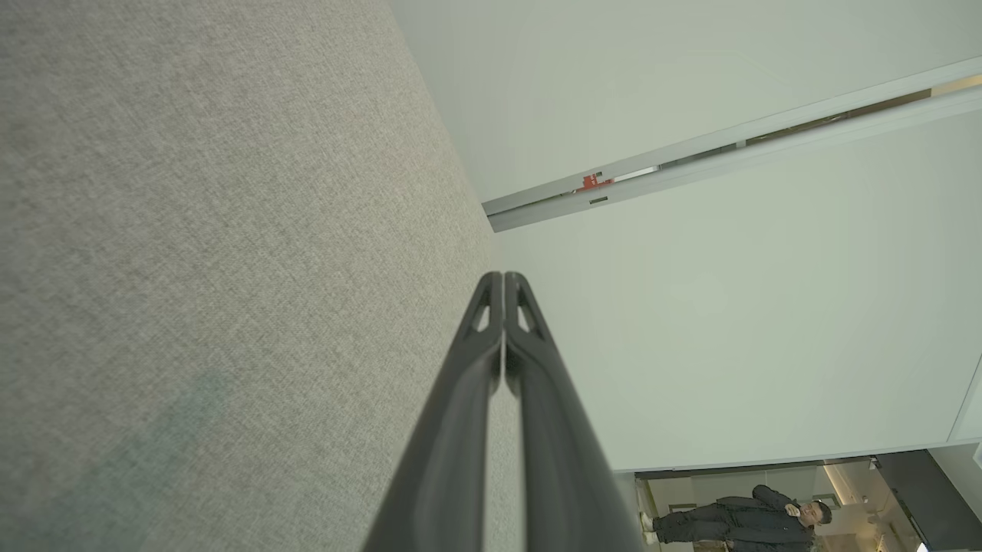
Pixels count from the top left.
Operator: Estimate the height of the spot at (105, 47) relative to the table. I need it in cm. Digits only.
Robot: 0.0
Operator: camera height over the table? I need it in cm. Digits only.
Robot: 15.4
